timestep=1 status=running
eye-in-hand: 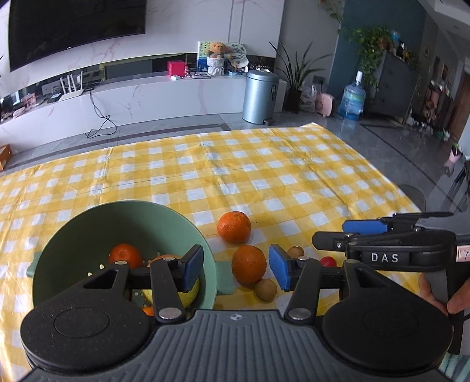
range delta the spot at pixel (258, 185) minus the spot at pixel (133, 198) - 61 mm
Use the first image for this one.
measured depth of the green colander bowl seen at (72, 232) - 205 mm
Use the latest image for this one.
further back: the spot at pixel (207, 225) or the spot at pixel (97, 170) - The spot at pixel (97, 170)
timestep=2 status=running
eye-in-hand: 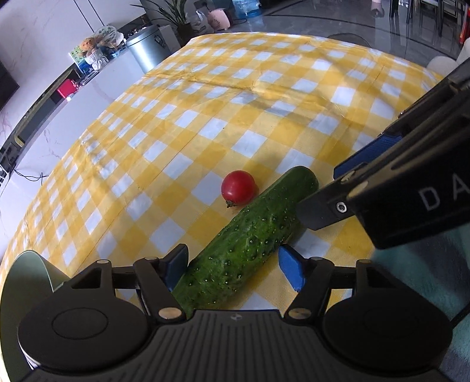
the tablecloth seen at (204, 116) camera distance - 278 mm
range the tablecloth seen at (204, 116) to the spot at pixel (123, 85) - 1527 mm
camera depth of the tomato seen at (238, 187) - 182 mm
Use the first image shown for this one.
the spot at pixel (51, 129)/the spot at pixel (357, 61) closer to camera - The spot at pixel (51, 129)
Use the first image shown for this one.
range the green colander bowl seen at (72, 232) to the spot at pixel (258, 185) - 323 mm
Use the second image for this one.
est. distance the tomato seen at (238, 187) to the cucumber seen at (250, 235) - 56 mm
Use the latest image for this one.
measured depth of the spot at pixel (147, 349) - 42 mm
